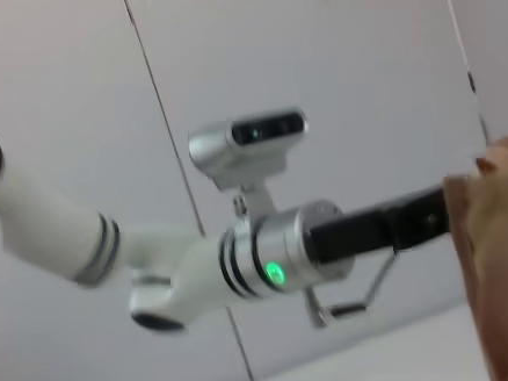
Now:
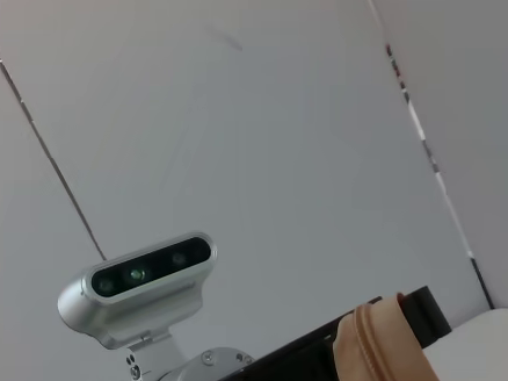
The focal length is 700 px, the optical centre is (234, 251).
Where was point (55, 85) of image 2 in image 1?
[167, 20]
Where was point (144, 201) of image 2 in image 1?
hidden
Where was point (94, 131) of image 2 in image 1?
[194, 65]
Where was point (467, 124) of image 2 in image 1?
out of view
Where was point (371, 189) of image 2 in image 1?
[431, 157]
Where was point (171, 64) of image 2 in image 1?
[268, 17]
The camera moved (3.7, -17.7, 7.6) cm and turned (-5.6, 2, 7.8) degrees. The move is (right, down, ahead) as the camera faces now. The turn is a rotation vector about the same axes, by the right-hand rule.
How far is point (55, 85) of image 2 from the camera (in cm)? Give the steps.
Same point in image 1: (167, 20)
Lens distortion: small
Corrected for the turn = (167, 20) rotated by (5.6, -2, -7.8) degrees = (102, -46)
Shift in y = -46 - 85 = -131 px
Pixels from centre = -46 - 251 = -297 px
Depth = (focal length * move down - pixels from centre * move ahead) / shift = (700 * (-17.7) - (-297) * 7.6) / (-131) = (-12390 - (-2257.2)) / (-131) = -10132.8 / (-131) = 77.3 cm
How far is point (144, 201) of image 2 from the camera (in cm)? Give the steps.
Same point in image 1: hidden, so can't triangulate
Depth ≈ 81.3 cm
